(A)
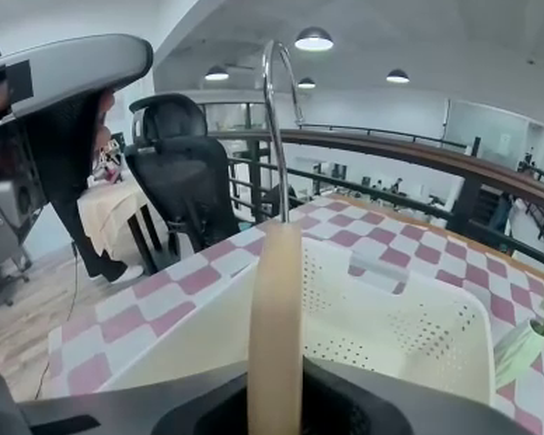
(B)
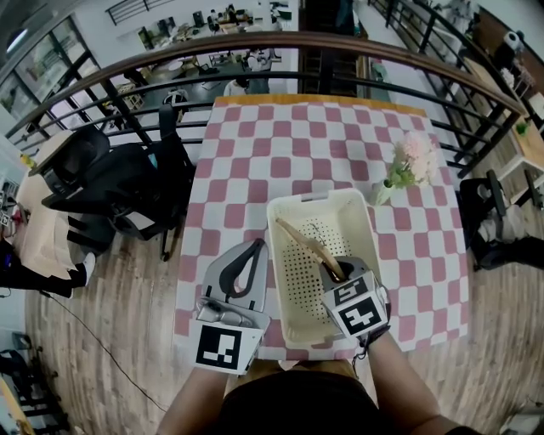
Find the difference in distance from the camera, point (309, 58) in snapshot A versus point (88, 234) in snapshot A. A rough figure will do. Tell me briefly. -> Just about 167 inches.
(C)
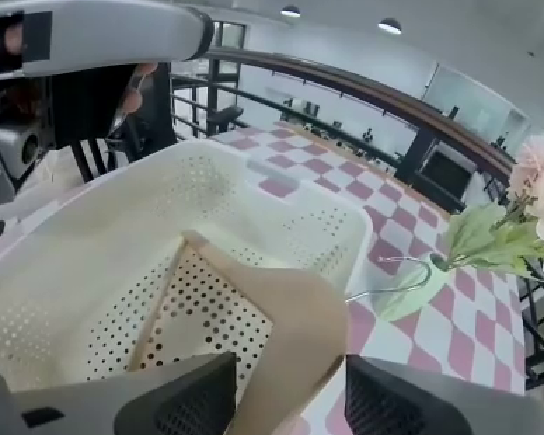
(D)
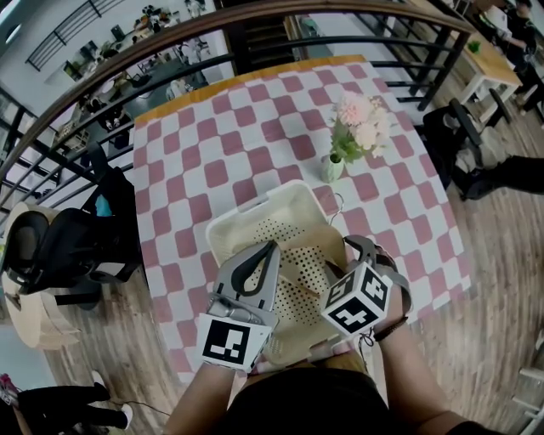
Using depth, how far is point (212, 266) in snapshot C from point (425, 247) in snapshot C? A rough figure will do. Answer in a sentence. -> It comes to 18 inches.
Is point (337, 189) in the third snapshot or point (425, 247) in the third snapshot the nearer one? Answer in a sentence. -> That would be point (425, 247) in the third snapshot.
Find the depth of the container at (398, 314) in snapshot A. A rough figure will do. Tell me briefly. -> Looks like 9 inches.
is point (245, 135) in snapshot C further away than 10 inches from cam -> Yes
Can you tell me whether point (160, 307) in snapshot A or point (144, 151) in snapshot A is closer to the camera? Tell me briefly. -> Point (160, 307) in snapshot A, I think.
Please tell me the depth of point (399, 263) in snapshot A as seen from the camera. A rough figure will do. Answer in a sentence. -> The camera is 17 inches from point (399, 263) in snapshot A.
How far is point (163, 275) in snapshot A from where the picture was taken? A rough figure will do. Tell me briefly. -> 17 inches from the camera.
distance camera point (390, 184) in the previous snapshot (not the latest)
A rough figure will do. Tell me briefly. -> About 24 inches.
